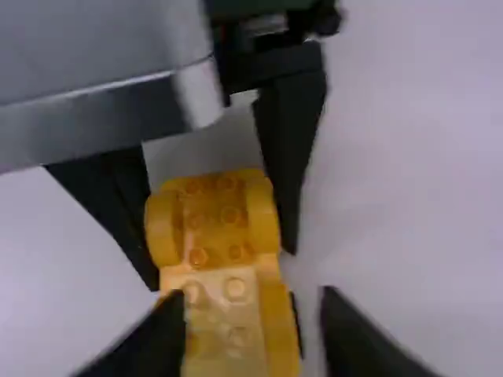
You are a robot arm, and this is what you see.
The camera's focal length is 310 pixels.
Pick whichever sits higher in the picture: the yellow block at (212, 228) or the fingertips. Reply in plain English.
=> The yellow block at (212, 228) is higher in the picture.
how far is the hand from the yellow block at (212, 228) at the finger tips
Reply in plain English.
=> The fingertips are 49 mm from the yellow block at (212, 228).
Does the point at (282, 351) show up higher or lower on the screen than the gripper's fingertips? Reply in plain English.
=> The point at (282, 351) is lower in the image.
